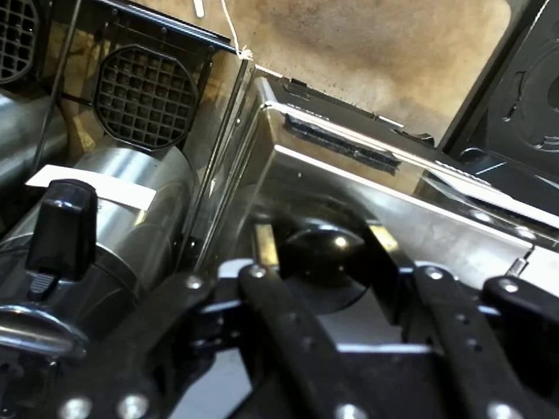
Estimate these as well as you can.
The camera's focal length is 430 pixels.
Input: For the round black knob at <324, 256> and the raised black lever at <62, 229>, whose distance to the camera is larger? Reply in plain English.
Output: Of the round black knob at <324, 256> and the raised black lever at <62, 229>, the more remote from the camera is the raised black lever.
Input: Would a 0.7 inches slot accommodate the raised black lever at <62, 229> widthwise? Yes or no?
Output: no
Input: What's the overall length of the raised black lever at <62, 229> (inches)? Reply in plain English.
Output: At its longest, the raised black lever at <62, 229> measures roughly 2.7 inches.
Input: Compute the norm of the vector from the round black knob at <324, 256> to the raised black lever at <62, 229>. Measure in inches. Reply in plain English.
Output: The estimated distance from the raised black lever at <62, 229> to the round black knob at <324, 256> is 6.8 inches.
